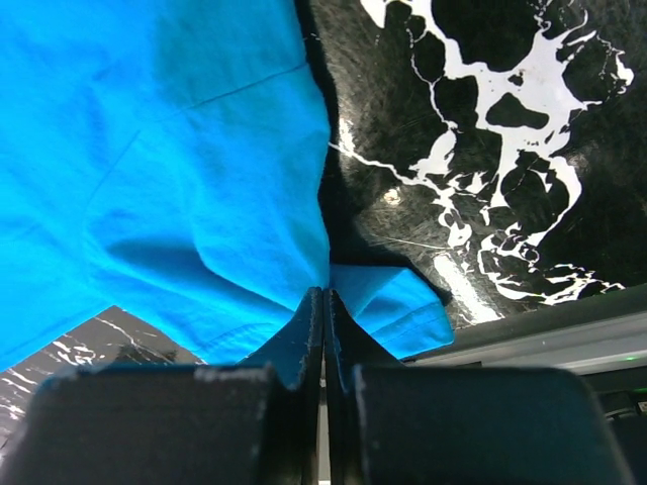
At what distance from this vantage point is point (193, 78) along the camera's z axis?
0.116 metres

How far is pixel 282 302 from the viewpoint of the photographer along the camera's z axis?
0.175 m

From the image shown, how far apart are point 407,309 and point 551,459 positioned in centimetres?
15.2

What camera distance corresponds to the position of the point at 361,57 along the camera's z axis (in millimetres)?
118

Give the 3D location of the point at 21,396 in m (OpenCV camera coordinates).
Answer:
(-0.333, 0.163, 0.426)

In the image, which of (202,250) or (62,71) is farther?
(202,250)

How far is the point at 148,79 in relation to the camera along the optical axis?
11.7 cm

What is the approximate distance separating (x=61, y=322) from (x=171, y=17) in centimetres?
25.2

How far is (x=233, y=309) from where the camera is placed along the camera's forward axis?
0.196 meters

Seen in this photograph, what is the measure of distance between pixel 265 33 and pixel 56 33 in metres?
0.077

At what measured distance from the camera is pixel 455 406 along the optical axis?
0.105 ft

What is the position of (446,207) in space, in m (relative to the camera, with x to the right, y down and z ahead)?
(0.044, -0.015, 0.147)

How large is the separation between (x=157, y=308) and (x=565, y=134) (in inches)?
8.03

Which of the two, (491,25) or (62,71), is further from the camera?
(62,71)

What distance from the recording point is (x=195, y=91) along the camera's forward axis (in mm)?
118

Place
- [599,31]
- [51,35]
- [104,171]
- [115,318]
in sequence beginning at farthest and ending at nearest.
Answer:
[115,318]
[104,171]
[51,35]
[599,31]

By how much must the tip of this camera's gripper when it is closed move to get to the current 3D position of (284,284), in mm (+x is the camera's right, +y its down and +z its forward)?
(-16, -4, 18)

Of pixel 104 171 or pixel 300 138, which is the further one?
pixel 104 171

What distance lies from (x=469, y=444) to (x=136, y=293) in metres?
0.214

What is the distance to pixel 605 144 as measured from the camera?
11.9 centimetres

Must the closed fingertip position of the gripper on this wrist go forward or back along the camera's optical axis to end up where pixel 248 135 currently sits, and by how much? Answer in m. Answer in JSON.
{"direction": "back", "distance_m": 0.021}

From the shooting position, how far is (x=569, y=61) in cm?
10.7

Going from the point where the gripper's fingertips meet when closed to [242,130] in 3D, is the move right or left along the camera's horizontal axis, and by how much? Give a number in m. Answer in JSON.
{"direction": "left", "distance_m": 0.026}

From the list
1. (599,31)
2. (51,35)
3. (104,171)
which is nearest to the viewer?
(599,31)

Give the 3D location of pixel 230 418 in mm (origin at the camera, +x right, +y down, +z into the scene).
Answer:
(-8, 14, 31)

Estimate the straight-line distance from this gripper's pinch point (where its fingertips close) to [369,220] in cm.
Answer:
3.7

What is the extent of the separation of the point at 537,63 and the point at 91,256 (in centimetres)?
20.4
